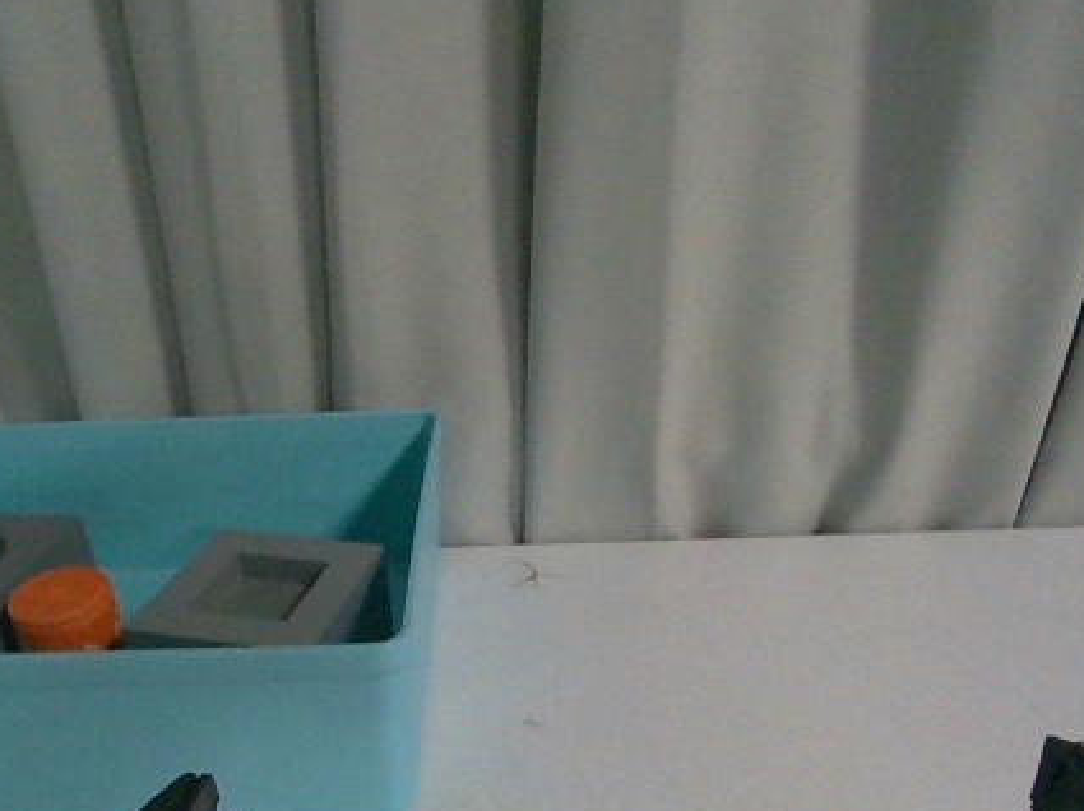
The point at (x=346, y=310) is 0.163 metres above the table.
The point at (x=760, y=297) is 0.159 metres above the table.
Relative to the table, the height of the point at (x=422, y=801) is 0.000 metres.
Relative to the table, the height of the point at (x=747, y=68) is 0.280 metres.
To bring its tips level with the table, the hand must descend 0.267 metres.
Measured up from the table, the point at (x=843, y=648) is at 0.000 metres.
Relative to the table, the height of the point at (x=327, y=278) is 0.177 metres.
